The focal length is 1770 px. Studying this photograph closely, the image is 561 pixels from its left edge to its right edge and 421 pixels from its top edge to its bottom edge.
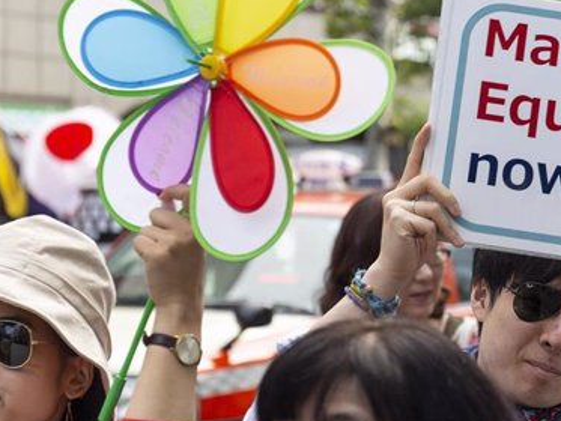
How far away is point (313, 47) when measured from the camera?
297cm

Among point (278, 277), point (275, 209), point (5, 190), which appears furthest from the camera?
point (5, 190)

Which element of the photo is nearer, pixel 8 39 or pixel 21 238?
pixel 21 238

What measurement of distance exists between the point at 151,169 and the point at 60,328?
31cm

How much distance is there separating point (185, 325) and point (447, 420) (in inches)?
23.9

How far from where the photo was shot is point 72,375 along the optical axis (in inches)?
125

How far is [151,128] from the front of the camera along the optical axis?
2989 millimetres

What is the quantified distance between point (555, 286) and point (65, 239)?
2.91 ft

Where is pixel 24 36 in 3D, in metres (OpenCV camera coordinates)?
(-4.61, -3.14, 32.28)

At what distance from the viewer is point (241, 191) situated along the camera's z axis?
2.87m

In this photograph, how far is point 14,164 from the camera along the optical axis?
14429mm

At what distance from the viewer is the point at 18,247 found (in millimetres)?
3172

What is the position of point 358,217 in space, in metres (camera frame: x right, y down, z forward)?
(0.21, 0.02, 4.79)

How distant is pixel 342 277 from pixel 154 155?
1869 millimetres

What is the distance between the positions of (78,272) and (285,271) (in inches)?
207

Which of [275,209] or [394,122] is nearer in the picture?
[275,209]

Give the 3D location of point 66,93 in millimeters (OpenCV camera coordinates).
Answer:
(-3988, -2180, 33356)

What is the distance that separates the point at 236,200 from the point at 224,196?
21mm

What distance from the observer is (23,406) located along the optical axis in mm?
3064

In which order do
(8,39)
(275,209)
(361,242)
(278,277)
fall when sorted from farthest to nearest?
(8,39) > (278,277) > (361,242) > (275,209)

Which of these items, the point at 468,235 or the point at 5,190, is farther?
the point at 5,190

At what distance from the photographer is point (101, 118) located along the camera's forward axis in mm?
12837

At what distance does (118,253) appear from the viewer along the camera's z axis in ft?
29.4
